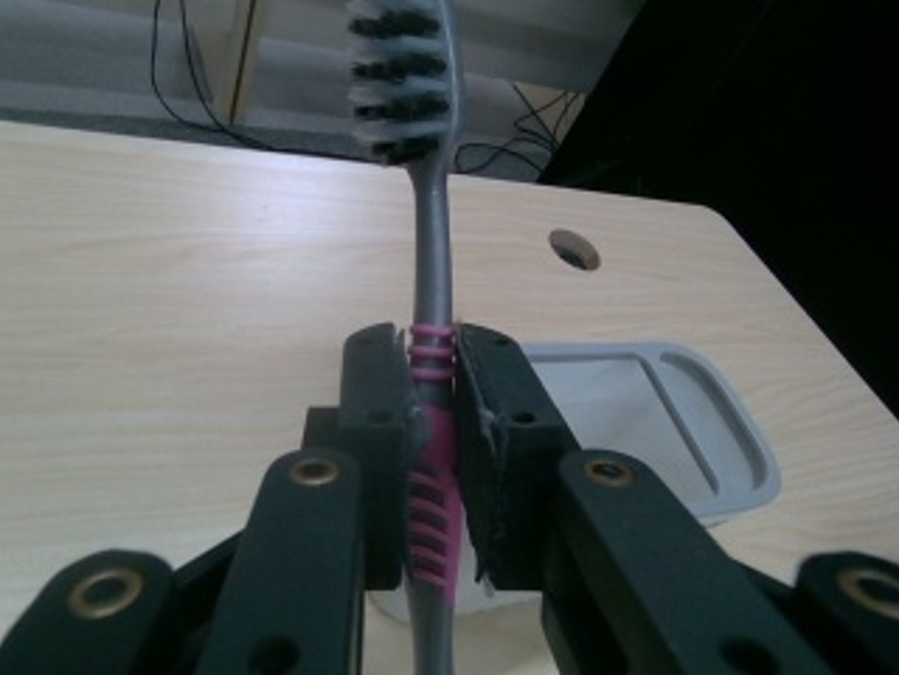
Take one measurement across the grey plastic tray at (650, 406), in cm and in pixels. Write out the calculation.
Actual size ≈ 10.6 cm
Edge pixels: (552, 344), (780, 487)
Size in pixels = √((780 − 552)² + (487 − 344)²) = 269 px
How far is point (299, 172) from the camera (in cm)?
45.5
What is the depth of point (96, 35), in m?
1.397
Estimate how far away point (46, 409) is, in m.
0.282
